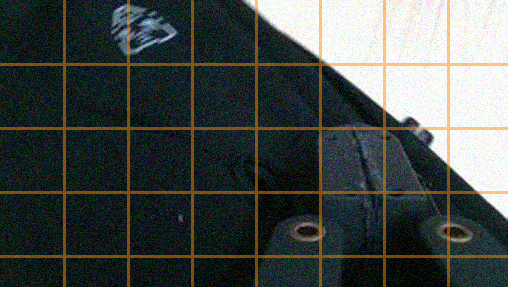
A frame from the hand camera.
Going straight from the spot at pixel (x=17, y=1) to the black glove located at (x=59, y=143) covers 50 mm.
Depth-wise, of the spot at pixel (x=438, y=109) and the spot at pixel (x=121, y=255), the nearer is the spot at pixel (x=121, y=255).
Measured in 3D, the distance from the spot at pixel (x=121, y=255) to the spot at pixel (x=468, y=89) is 128 mm.
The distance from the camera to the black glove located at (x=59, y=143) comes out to 106 mm.
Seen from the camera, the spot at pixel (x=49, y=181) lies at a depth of 102 mm.
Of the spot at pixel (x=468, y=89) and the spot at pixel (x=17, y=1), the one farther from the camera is the spot at pixel (x=468, y=89).
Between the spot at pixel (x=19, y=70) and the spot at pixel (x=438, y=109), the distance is 127 mm.
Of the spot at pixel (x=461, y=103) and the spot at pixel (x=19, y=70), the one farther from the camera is the spot at pixel (x=461, y=103).
